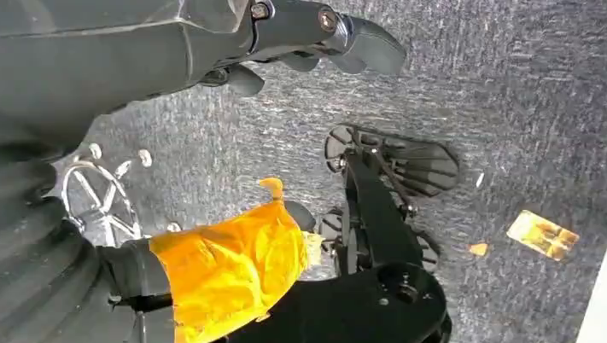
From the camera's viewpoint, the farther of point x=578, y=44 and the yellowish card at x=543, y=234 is the yellowish card at x=543, y=234.
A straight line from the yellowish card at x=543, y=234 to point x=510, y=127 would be 7 inches long.
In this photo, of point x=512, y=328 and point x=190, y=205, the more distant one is point x=190, y=205.
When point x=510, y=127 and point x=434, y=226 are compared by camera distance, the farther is point x=434, y=226.
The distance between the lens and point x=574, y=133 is 20 inches.
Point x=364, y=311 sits 10 inches from the camera.
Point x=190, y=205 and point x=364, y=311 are 30 inches apart.
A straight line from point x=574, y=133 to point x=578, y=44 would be 5 inches long.
